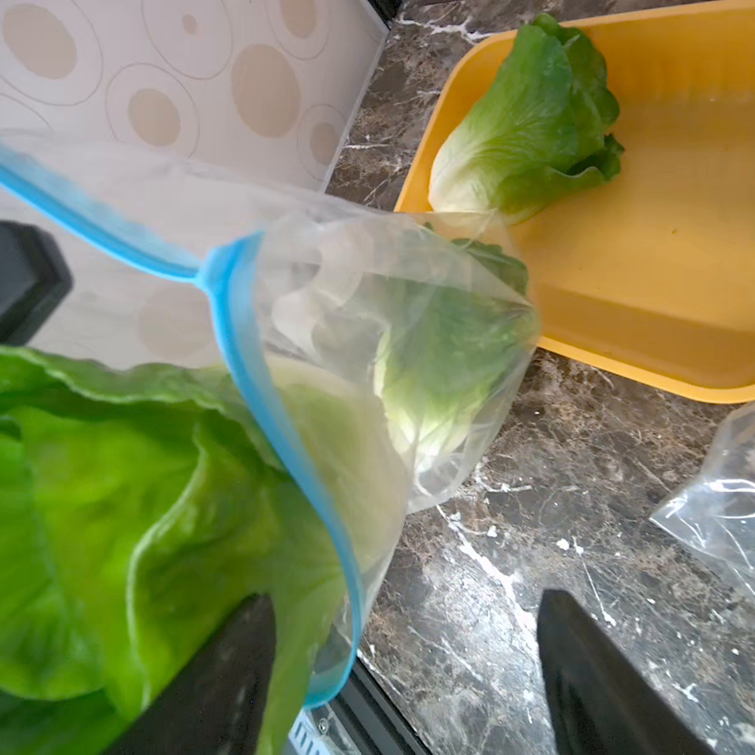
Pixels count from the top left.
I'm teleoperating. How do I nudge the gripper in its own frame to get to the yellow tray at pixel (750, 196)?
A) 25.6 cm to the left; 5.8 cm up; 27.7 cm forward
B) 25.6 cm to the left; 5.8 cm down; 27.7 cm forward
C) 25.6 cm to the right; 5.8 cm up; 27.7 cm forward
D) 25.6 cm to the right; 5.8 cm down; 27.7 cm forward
C
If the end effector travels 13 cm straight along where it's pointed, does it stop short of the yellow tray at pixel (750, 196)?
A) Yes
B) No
A
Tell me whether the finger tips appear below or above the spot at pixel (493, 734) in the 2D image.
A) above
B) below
A
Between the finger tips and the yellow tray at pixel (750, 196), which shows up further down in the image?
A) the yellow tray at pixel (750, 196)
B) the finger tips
B
